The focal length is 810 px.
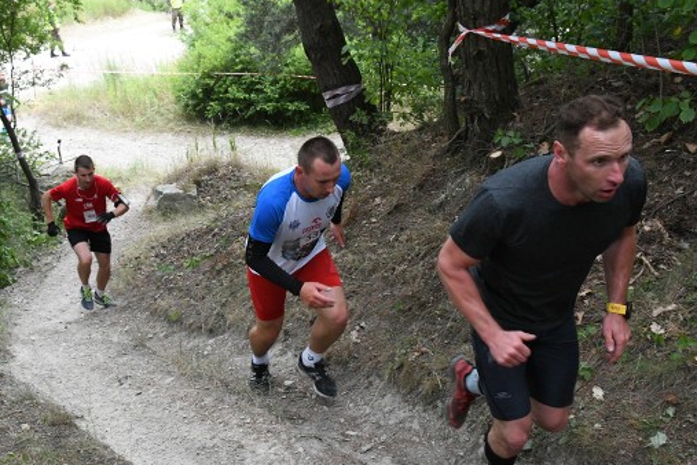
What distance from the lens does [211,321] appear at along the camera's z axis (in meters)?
7.99

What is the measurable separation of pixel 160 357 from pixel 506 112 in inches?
156

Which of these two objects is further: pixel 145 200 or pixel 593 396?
pixel 145 200

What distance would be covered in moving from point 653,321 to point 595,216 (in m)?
1.89

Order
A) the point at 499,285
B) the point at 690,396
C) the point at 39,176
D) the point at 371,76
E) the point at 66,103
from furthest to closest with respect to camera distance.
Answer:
the point at 66,103 > the point at 39,176 > the point at 371,76 > the point at 690,396 > the point at 499,285

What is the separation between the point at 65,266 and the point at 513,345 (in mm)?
9898

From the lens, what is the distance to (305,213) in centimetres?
533

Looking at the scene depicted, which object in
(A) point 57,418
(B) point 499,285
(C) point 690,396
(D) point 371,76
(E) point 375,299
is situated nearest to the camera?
(B) point 499,285

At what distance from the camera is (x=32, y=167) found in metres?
15.6

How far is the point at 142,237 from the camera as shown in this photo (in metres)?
12.2

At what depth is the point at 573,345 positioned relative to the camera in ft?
13.2

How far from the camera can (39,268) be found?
12.2m

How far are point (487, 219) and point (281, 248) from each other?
230 cm

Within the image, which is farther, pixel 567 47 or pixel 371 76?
pixel 371 76

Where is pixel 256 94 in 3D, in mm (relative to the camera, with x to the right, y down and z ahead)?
(-2357, -3535, 20605)

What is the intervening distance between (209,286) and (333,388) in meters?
3.01

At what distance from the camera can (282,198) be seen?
5.19 m

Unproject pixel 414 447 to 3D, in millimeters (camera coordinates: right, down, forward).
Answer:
(427, 1395, 5314)

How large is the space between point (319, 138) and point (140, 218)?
9.11m

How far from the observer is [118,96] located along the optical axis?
2247 centimetres

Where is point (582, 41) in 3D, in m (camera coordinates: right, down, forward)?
(2.17, -1.77, 7.57)

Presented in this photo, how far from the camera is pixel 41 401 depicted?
6166 mm

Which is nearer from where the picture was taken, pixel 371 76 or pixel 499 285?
pixel 499 285
